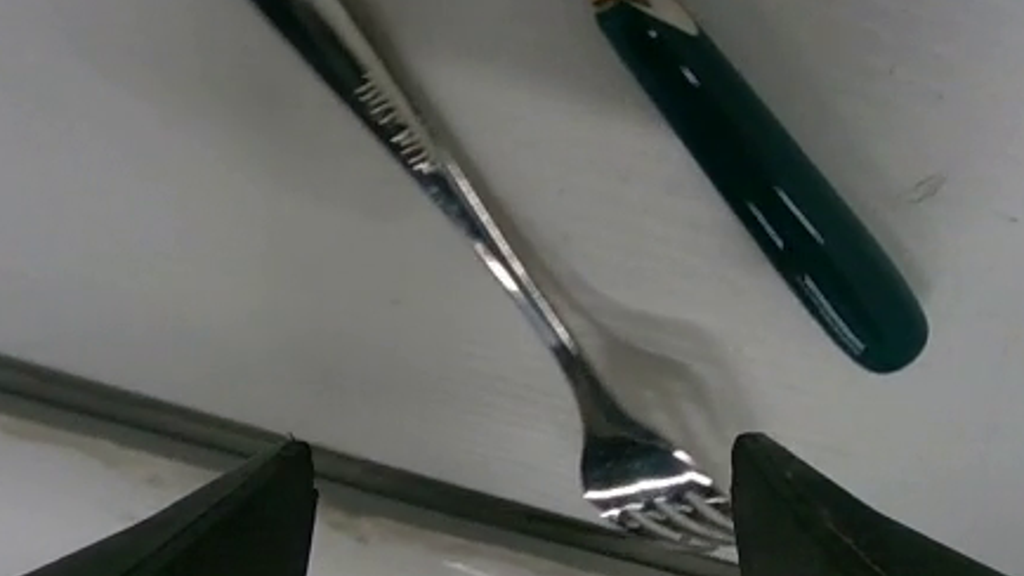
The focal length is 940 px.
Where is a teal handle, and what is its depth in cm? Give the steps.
Position in the image: (819, 246)
Edges: (729, 207), (799, 150)
Span in the image = √((799 − 729)² + (207 − 150)²) = 90 px
Real span ≈ 1.3 cm
Distance = focal length × real span / span in the image = 940 × 1.3 / 90 = 13.6 cm
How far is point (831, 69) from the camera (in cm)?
13.7
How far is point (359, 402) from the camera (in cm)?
21.2
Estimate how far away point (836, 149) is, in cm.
14.6
